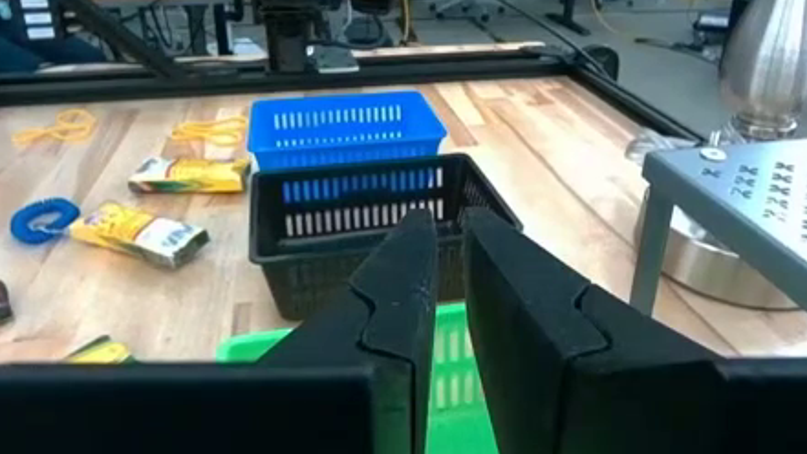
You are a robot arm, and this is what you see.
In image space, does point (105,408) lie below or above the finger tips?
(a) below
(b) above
(a) below
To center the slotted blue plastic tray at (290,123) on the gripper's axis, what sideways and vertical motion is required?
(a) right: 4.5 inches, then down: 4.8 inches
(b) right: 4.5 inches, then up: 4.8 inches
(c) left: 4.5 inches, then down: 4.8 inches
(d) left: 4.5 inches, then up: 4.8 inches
(c) left: 4.5 inches, then down: 4.8 inches
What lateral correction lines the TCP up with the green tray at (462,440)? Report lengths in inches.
Right: 0.6 inches
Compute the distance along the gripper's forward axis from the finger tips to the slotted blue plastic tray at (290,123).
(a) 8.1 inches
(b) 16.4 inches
(b) 16.4 inches
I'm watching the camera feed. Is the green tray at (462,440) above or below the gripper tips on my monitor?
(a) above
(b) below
(b) below
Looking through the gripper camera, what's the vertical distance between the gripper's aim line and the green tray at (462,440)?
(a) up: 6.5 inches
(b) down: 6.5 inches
(b) down: 6.5 inches
